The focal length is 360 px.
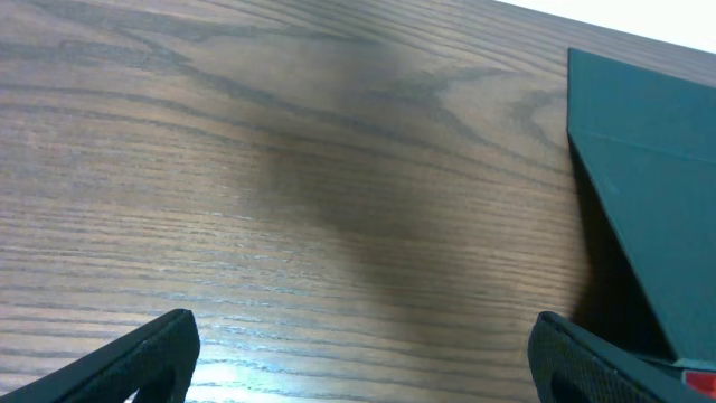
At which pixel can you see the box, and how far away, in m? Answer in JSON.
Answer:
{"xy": [649, 168], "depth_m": 0.305}

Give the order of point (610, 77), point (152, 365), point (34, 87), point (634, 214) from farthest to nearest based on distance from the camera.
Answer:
point (610, 77) > point (634, 214) > point (34, 87) > point (152, 365)

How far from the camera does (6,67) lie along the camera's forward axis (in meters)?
0.222

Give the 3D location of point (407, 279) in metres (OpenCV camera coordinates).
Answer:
(0.032, 0.053, 0.251)

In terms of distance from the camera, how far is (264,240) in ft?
0.773

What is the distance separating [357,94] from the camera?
0.267 metres

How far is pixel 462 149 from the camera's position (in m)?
0.277

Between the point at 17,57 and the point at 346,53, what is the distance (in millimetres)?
209

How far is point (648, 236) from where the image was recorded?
25.8 centimetres

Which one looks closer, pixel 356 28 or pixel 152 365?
pixel 152 365

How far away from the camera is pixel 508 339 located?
0.258m

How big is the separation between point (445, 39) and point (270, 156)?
17.0 centimetres

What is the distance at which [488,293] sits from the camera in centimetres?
26.1

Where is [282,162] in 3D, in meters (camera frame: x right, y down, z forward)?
(-0.053, -0.027, 0.247)

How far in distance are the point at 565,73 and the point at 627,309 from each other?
0.201 metres

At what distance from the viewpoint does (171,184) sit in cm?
23.0

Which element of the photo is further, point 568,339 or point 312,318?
point 312,318

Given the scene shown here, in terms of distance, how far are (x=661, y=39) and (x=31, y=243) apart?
530 millimetres
